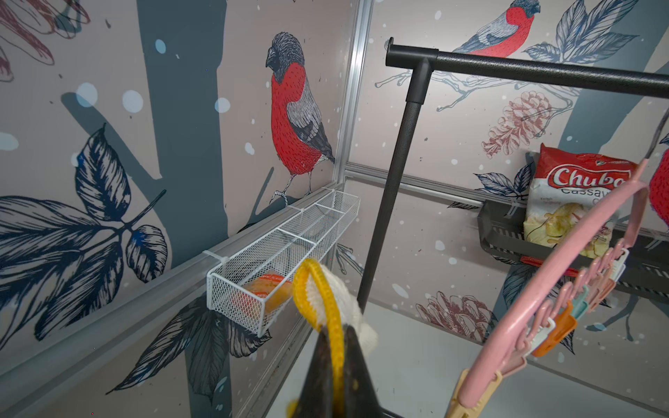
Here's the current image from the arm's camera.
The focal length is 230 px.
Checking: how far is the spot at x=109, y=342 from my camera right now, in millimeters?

217 millimeters

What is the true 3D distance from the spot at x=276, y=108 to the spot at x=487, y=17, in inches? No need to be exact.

22 inches

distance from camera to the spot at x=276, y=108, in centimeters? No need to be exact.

40 centimeters

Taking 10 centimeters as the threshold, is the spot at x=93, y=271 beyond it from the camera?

yes

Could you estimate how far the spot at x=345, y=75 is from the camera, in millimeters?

642 millimeters

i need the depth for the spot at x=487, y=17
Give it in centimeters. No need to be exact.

56 centimeters

